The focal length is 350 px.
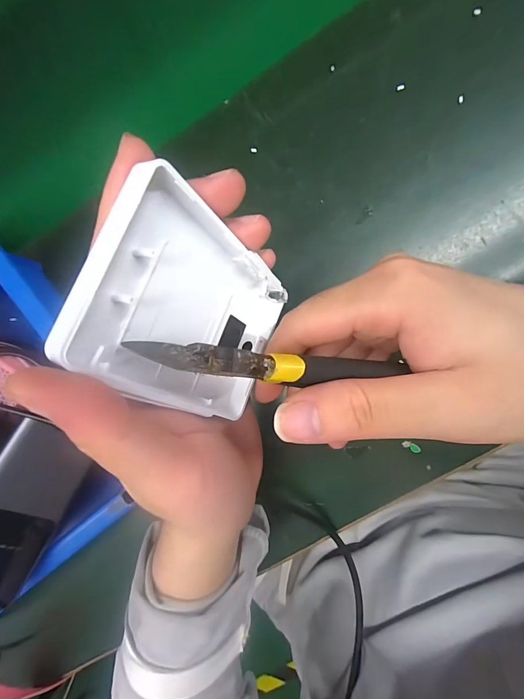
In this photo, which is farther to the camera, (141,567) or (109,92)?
(109,92)

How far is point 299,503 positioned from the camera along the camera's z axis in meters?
0.274

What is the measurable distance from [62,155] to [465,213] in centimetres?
127.2

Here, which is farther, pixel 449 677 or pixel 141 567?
pixel 449 677

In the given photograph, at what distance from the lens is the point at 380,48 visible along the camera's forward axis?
25.5 centimetres

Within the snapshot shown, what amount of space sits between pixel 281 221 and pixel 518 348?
0.191 metres

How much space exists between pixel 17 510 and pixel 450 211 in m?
0.345

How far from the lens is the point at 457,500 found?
1.178ft

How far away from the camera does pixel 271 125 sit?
0.268 m

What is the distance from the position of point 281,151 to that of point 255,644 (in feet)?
2.055

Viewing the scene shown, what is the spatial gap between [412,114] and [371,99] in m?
0.032

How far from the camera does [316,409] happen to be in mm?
117

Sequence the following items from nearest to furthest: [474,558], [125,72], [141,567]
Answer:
[141,567], [474,558], [125,72]

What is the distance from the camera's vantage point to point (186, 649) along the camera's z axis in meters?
0.197

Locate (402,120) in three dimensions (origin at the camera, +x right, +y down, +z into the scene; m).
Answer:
(0.104, -0.169, 0.257)

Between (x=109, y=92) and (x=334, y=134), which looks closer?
(x=334, y=134)

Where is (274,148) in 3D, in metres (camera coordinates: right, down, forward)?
(0.009, -0.155, 0.268)

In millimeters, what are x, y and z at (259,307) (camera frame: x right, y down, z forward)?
(-1, -20, 166)

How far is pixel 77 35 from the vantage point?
102.5cm

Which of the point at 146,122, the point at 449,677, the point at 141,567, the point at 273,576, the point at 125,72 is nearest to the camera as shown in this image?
the point at 141,567

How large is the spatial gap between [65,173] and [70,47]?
0.344 meters

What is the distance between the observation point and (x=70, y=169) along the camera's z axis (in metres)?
1.144

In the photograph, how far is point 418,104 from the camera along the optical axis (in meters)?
0.254
